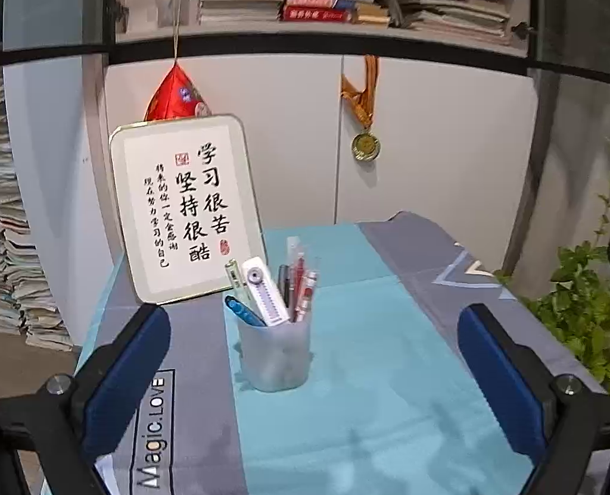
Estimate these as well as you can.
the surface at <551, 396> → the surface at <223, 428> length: 30.8 centimetres
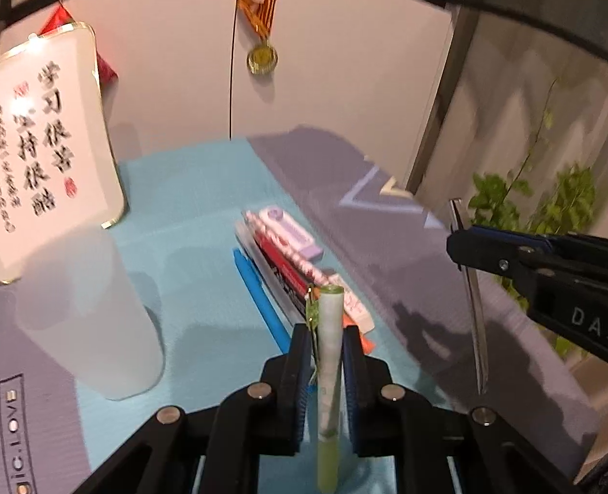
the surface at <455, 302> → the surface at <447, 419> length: 20.6 centimetres
